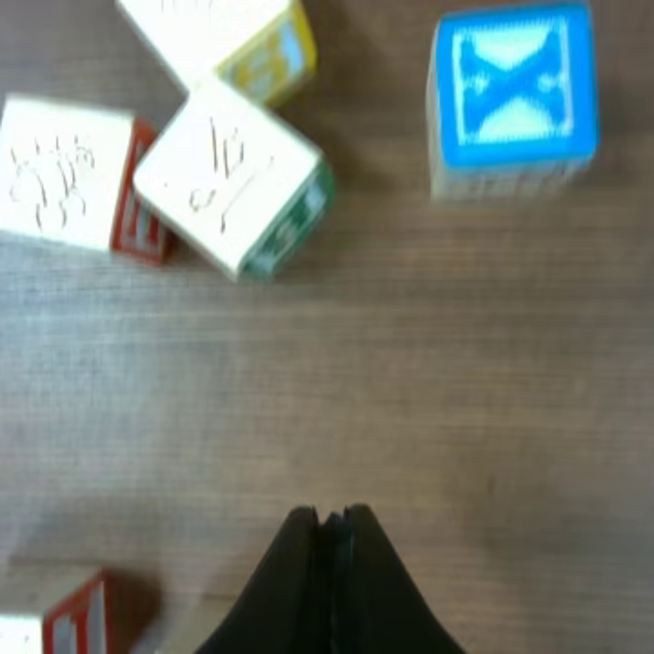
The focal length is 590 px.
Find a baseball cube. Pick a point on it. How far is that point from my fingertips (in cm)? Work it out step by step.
Where the fingertips would meet: at (328, 537), depth ≈ 9.5 cm
Baseball cube: at (235, 180), depth ≈ 12.1 cm
Ahead = object depth - fingertip depth = 12.1 - 9.5 = 2.6 cm
Right of the fingertips ≈ -1.9 cm
Down from the fingertips ≈ -6.4 cm
Straight-line distance = sqrt(ahead^2 + right^2 + down^2) = sqrt(2.6^2 + (-1.9)^2 + (-6.4)^2) = 7.2 cm
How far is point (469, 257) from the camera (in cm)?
14.6
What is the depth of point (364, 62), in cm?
15.0
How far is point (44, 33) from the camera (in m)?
0.161
